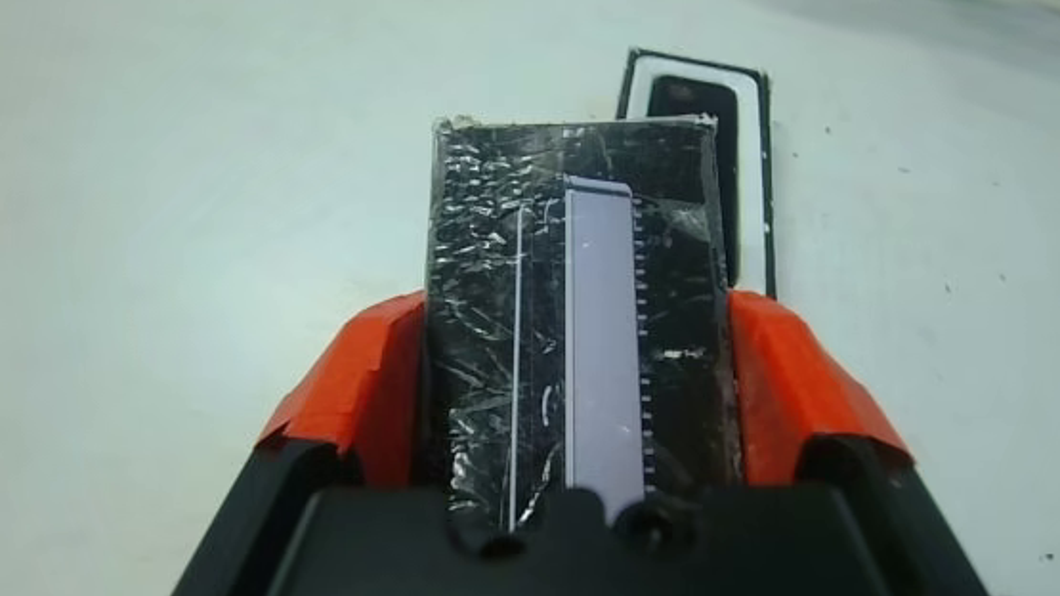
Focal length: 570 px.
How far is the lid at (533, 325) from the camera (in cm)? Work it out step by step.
True size ≈ 5.8 cm
Edges: (427, 331), (726, 315)
Apparent size = sqrt((726 - 427)^2 + (331 - 315)^2) = 299 px
Depth = focal length * true size / apparent size = 570 * 5.8 / 299 = 11.1 cm
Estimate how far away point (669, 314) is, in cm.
11.0
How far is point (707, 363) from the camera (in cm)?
10.6
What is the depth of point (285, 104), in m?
0.196
